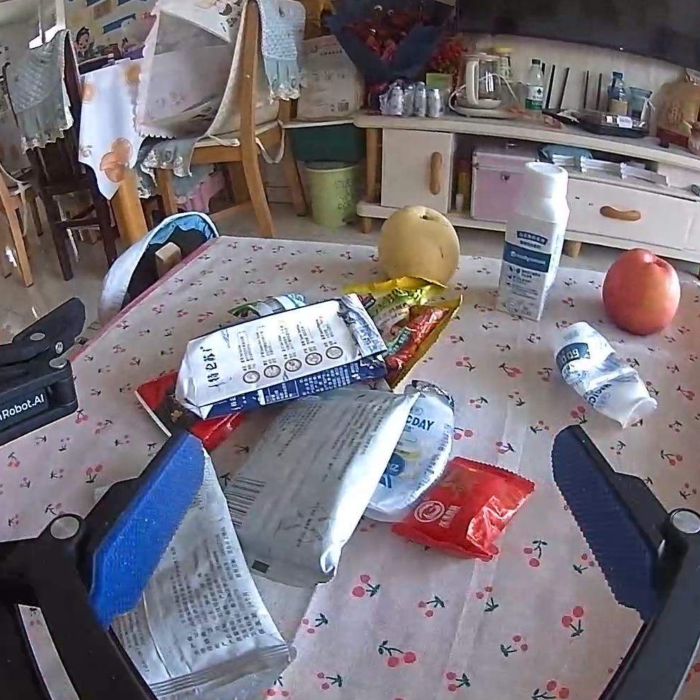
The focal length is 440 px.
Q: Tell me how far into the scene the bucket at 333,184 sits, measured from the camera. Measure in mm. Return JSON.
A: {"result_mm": 1567}
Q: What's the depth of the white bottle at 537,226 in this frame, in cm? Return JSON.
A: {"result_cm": 33.1}
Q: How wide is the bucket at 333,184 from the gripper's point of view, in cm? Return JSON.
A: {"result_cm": 18.6}
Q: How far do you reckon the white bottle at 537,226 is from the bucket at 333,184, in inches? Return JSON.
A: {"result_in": 52.6}
